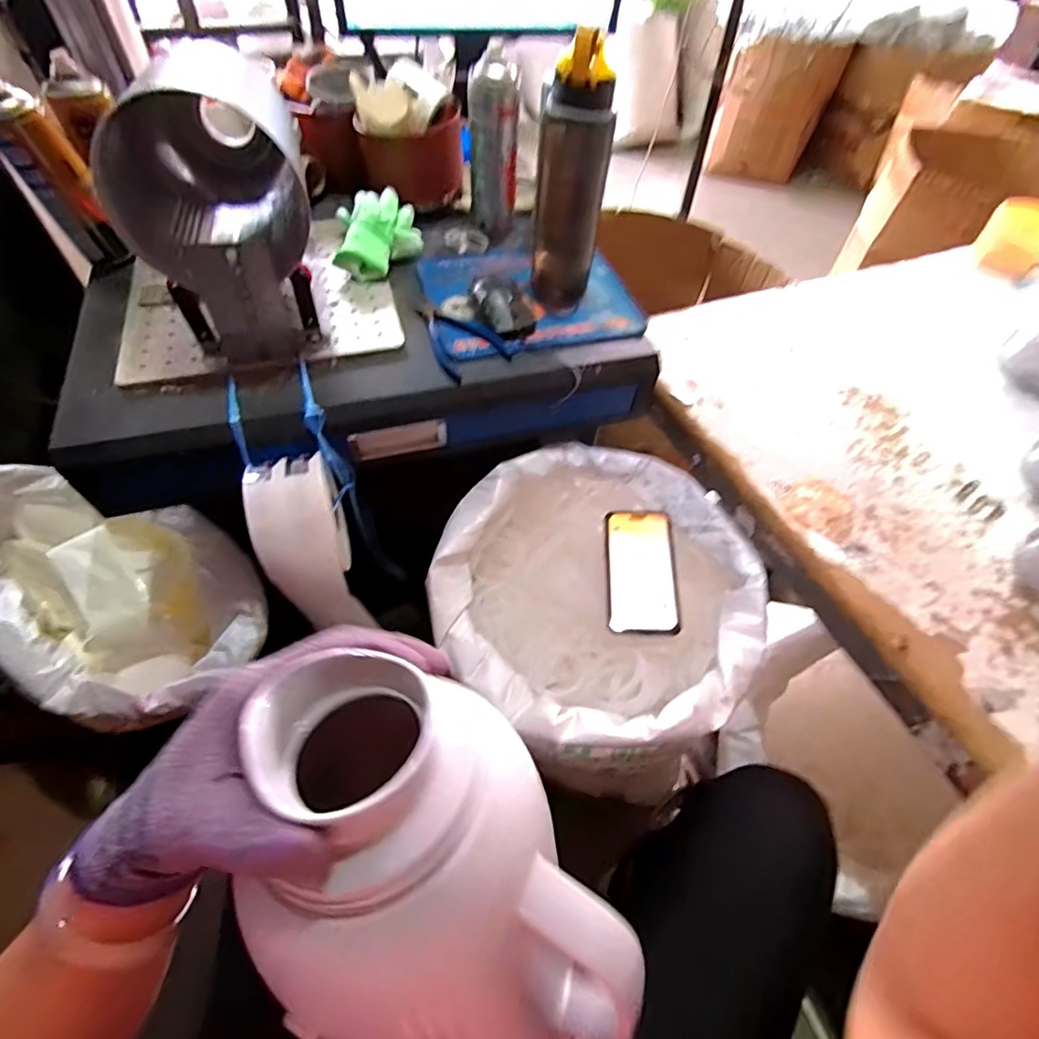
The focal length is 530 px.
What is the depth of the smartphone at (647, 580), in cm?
64.9
